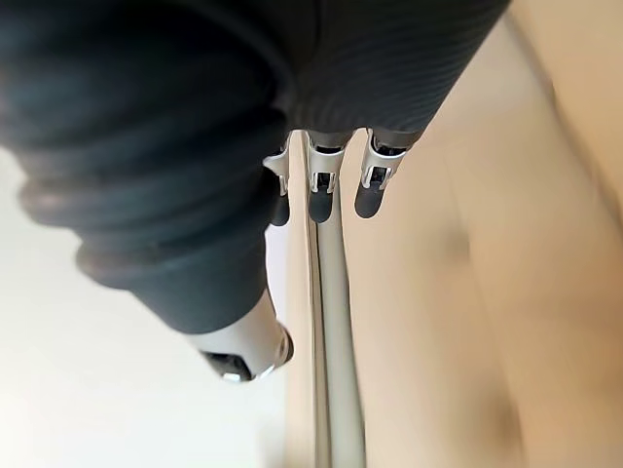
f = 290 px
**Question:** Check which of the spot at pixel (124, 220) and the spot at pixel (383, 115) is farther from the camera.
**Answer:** the spot at pixel (383, 115)

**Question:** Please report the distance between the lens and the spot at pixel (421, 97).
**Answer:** ~79 mm

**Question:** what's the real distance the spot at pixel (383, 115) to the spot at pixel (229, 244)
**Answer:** ~57 mm

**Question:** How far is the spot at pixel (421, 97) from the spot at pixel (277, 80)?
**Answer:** ~42 mm

